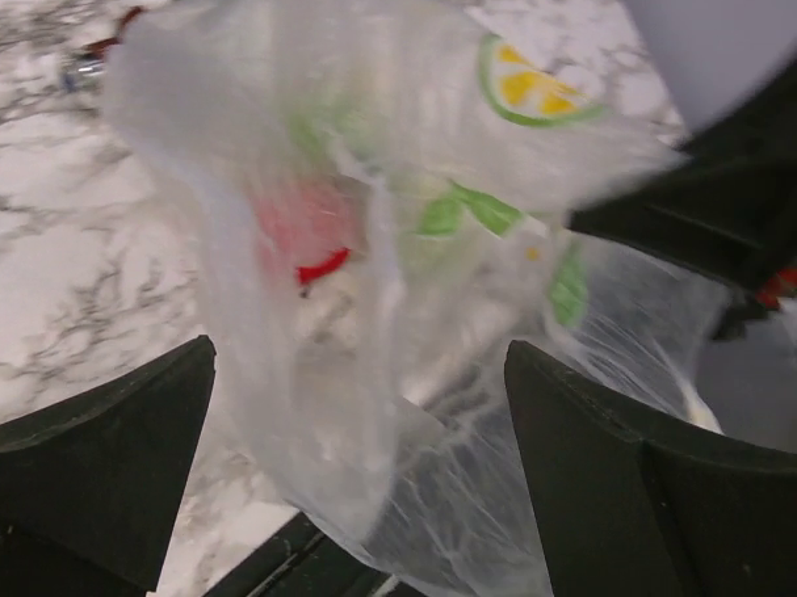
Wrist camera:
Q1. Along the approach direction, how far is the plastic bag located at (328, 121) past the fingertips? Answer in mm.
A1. Roughly 142 millimetres.

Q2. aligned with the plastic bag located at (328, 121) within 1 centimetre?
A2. no

